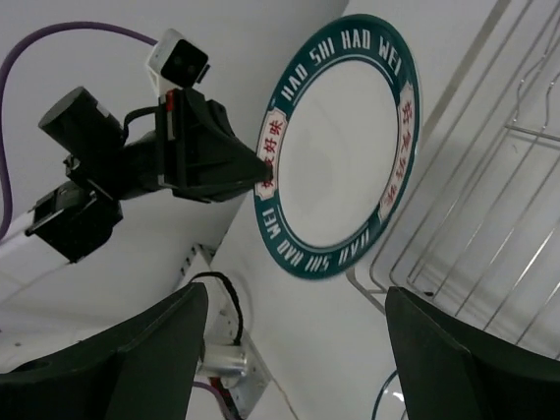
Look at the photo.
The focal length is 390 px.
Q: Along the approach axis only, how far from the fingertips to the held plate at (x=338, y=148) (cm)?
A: 14.7 centimetres
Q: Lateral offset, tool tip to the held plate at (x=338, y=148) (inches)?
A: right: 1.2 inches
